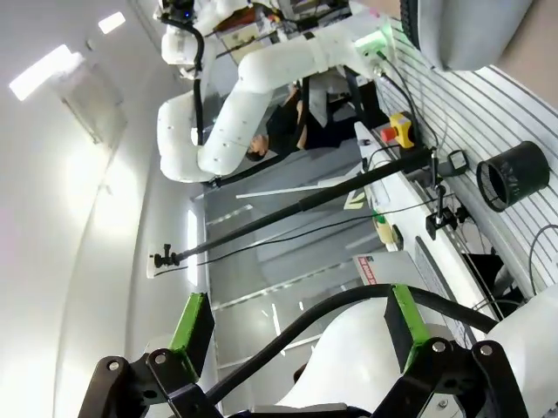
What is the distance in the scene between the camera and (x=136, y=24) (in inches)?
160.85

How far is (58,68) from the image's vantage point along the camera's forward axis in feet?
6.961

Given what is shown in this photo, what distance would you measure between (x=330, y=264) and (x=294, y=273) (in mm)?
418

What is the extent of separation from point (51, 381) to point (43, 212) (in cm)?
110.3

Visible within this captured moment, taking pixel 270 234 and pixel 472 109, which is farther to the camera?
pixel 270 234

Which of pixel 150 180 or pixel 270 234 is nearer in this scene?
pixel 150 180

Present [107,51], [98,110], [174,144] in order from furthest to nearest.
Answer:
[107,51] → [98,110] → [174,144]

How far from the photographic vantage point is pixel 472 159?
0.576 meters

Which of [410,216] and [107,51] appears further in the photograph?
[107,51]

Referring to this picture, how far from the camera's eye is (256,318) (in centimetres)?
336.8

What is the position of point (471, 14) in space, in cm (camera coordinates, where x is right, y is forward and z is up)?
(12.9, 15.2, 13.5)

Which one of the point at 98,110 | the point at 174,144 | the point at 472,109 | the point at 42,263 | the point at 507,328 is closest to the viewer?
the point at 507,328

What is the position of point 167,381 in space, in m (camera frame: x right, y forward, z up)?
(-0.036, 0.090, -0.054)

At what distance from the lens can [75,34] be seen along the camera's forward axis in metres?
2.472

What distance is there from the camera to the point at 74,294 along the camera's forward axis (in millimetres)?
1765

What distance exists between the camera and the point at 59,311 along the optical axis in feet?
5.241

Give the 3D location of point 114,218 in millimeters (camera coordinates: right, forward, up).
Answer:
(-1403, 2479, -14)

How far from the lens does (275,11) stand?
1864 mm

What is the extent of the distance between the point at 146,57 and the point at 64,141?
2786mm

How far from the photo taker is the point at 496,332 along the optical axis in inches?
8.93

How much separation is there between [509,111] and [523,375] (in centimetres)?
40.4

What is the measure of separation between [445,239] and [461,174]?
166mm

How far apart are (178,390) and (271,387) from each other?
3.048 m
